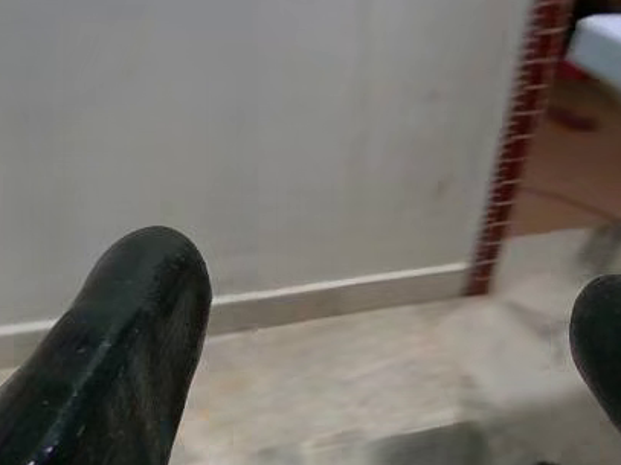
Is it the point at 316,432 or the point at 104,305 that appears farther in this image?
the point at 316,432

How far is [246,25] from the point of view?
93.2cm

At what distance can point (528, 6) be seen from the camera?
3.377ft

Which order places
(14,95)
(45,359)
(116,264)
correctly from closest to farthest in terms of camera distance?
(45,359) < (116,264) < (14,95)

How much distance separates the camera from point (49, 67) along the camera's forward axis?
903 mm

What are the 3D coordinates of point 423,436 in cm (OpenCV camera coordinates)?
(18.8, 34.2, 101.4)

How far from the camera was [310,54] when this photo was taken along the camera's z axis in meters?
0.976

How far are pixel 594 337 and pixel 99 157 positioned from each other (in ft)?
3.132

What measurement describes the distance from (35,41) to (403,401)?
80.2cm

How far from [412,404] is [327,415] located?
15.3cm

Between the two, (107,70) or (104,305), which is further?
(107,70)

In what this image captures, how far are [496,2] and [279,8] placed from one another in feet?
1.216

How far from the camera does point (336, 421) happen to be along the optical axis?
40.72 inches

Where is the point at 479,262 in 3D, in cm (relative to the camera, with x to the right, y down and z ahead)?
(35.7, 6.4, 128.4)

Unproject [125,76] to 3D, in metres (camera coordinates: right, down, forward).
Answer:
(-0.267, -0.226, 0.927)

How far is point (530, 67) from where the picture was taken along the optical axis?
3.478 ft

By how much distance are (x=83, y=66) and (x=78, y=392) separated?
93.3 cm

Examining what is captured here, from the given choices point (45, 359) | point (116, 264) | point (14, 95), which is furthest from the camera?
point (14, 95)

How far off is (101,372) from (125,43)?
0.922 m

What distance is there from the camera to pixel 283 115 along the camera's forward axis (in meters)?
1.013

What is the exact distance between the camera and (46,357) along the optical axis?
0.222 ft

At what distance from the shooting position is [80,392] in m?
0.063

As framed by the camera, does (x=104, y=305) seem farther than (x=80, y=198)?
No
